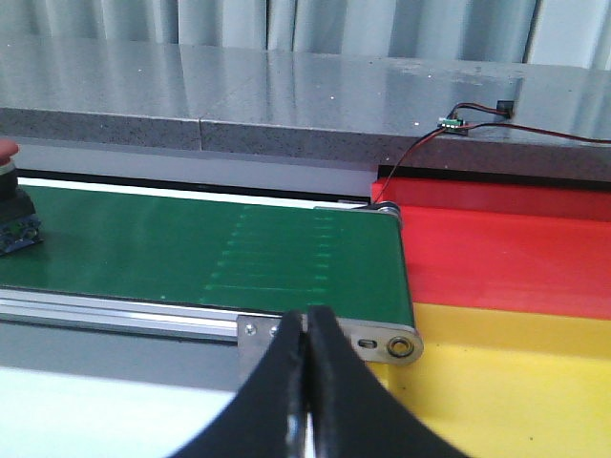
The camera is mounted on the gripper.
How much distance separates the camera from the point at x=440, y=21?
approximately 105.7 cm
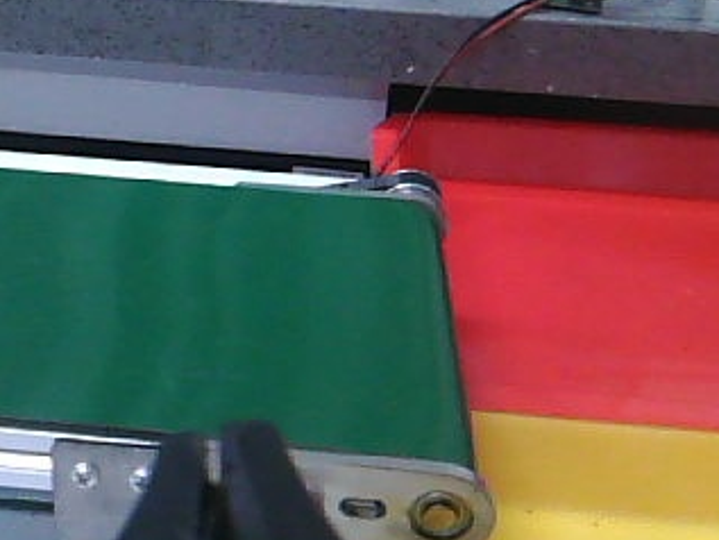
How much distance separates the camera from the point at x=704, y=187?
approximately 59.7 cm
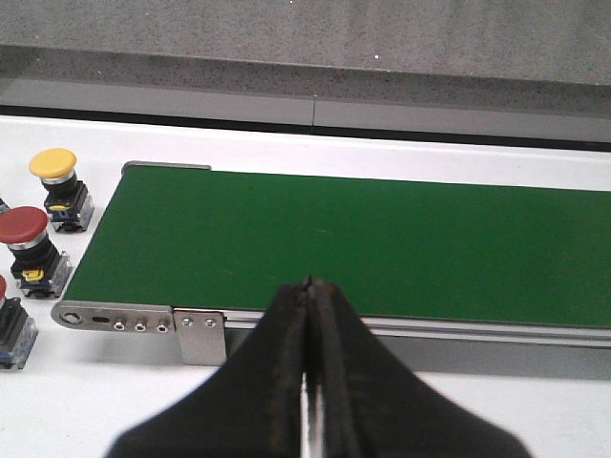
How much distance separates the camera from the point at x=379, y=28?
approximately 61.3 cm
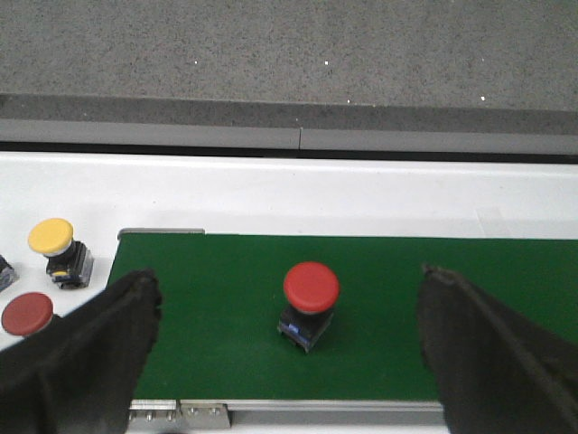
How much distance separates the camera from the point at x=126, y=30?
approximately 57.1 cm
